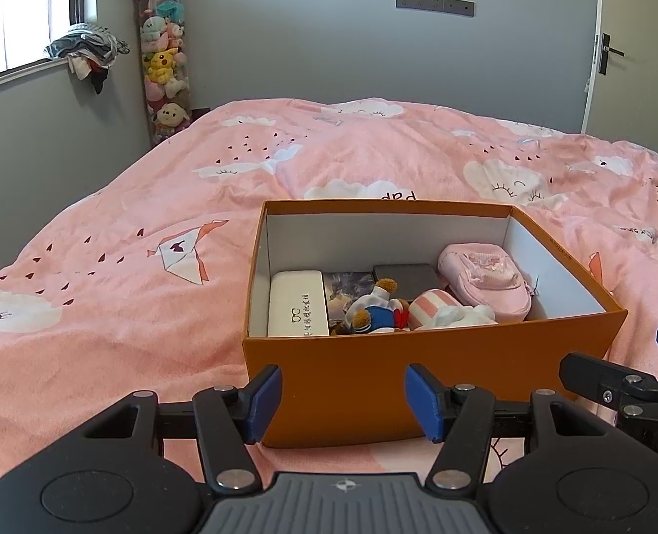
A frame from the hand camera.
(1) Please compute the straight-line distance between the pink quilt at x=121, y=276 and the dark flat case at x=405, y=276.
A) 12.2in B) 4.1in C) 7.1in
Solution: A
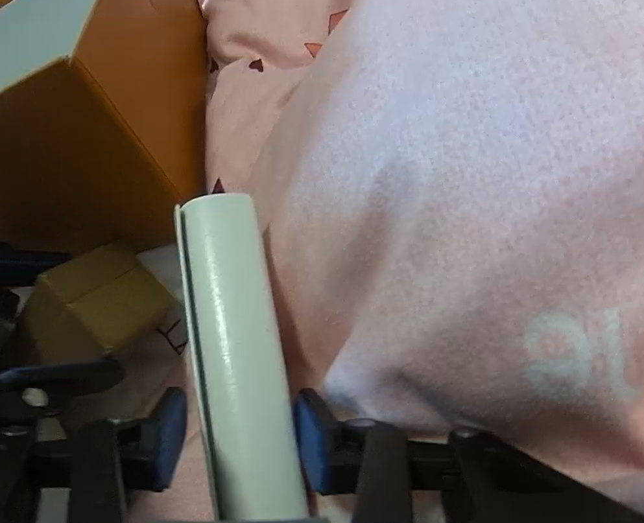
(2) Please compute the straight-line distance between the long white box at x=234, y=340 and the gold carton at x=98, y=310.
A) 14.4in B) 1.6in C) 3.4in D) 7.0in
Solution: C
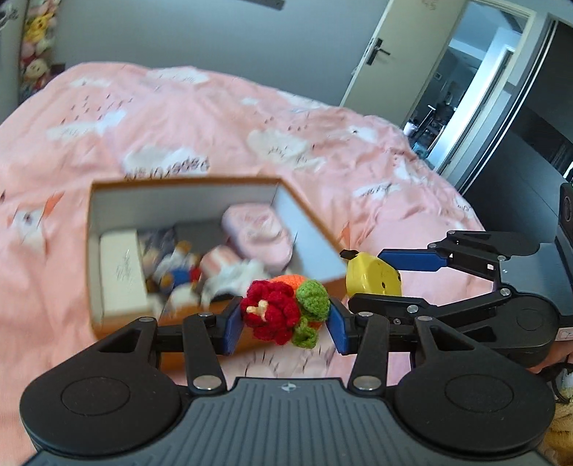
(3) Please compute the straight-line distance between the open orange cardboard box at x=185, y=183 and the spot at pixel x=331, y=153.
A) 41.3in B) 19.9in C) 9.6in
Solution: B
